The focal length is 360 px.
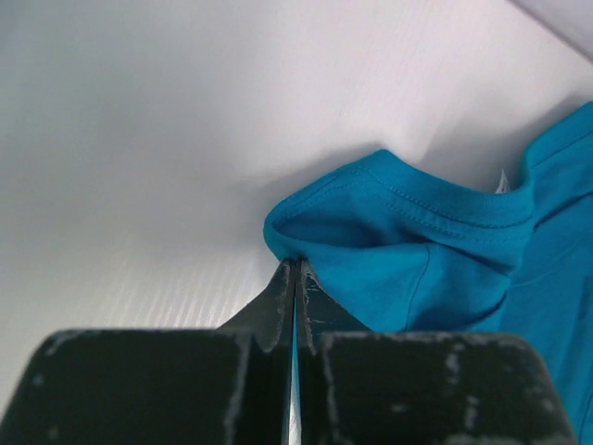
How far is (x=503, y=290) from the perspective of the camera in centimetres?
17.2

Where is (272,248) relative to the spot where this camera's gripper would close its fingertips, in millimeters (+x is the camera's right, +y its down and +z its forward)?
(-8, -8, 1)

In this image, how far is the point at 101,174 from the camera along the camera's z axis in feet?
0.437

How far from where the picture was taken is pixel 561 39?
16.3 centimetres

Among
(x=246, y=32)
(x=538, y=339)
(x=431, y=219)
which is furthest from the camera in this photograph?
(x=538, y=339)

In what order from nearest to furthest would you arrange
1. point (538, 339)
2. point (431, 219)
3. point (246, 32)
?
point (246, 32)
point (431, 219)
point (538, 339)

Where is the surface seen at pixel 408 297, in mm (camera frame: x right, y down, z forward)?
(53, 33, 166)

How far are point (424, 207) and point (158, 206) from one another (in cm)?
11.5

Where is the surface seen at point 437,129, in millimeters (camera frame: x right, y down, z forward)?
(65, -44, 158)

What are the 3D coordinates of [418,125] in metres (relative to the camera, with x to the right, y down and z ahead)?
(0.055, -0.045, 0.155)

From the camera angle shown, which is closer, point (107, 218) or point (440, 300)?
point (107, 218)

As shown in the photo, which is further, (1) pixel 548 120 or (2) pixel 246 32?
(1) pixel 548 120

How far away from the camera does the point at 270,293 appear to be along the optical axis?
0.102 meters

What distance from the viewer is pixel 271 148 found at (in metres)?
0.144

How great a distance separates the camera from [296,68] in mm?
141

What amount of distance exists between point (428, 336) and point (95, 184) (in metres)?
0.138

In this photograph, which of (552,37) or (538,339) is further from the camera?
(538,339)

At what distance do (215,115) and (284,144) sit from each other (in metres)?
0.030

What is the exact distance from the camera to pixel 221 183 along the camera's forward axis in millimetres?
143

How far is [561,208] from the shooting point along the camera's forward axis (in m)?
0.184

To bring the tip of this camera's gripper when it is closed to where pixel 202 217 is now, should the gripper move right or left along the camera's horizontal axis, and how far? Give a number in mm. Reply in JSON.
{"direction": "left", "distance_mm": 36}

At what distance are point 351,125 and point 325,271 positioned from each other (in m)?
0.063

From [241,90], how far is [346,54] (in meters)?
0.047

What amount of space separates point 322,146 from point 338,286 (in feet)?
0.198

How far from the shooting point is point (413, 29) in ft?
0.484

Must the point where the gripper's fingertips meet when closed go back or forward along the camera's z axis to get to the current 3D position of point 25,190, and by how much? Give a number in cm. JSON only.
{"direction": "back", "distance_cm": 2.1}

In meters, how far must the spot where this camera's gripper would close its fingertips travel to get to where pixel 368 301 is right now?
0.040
